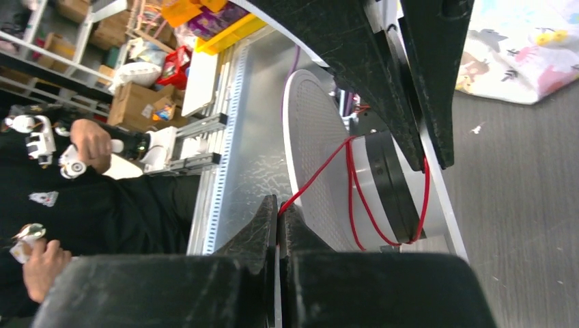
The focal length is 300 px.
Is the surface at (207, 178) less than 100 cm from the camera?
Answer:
yes
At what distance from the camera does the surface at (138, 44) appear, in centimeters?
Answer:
279 cm
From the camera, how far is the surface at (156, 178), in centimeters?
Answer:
98 cm
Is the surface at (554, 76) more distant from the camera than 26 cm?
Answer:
yes
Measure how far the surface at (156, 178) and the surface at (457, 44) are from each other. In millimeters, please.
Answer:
1024 mm
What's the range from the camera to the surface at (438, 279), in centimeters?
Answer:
3 cm
